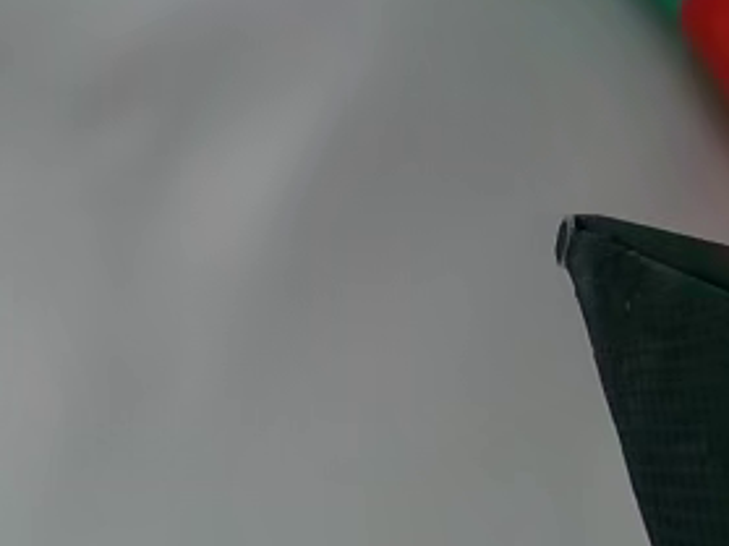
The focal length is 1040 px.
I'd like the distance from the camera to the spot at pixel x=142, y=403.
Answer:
approximately 19.6 centimetres
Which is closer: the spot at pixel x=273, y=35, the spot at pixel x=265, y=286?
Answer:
the spot at pixel x=265, y=286
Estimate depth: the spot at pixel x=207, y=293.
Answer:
approximately 20.8 centimetres
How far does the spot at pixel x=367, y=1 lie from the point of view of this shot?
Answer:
approximately 25.2 centimetres
